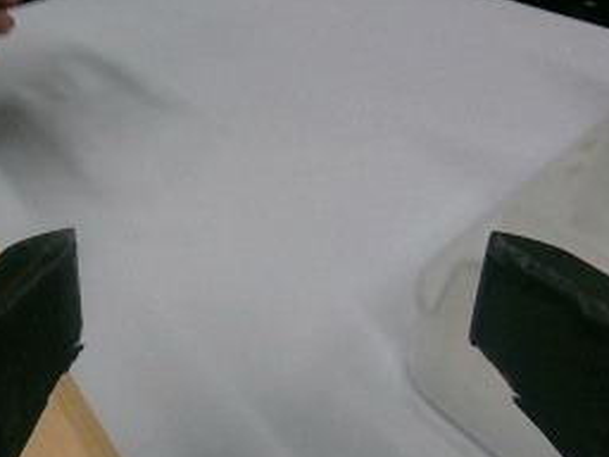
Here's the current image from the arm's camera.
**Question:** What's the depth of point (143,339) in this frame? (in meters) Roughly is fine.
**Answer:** It's 0.23 m away.

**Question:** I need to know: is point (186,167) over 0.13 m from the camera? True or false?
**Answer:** true

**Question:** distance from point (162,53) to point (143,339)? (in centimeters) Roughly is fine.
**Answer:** approx 29 cm

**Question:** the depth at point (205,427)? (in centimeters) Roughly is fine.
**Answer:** Depth: 20 cm.

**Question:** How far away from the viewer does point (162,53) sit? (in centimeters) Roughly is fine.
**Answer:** It's 44 cm away.

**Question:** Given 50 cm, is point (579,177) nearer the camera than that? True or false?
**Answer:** true

